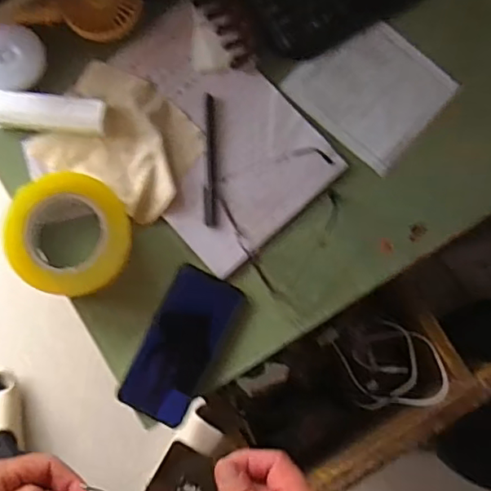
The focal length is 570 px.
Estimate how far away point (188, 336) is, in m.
0.60
